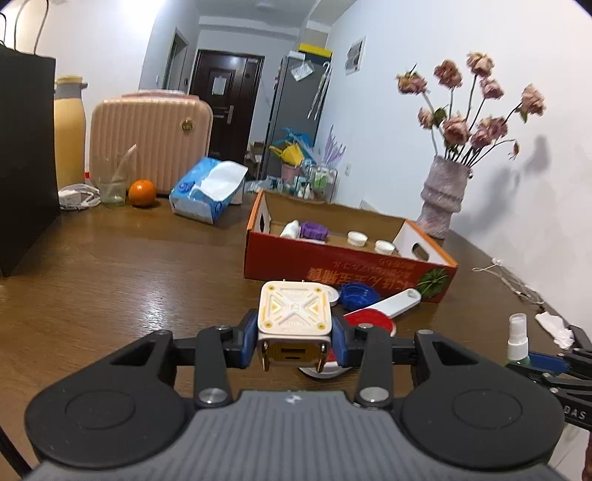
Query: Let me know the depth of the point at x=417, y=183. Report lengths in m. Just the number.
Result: 1.24
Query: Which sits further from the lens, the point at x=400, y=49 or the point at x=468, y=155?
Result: point at x=400, y=49
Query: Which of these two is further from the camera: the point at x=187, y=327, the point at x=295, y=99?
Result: point at x=295, y=99
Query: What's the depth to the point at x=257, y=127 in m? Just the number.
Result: 4.53
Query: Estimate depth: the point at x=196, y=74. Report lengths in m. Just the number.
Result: 3.90
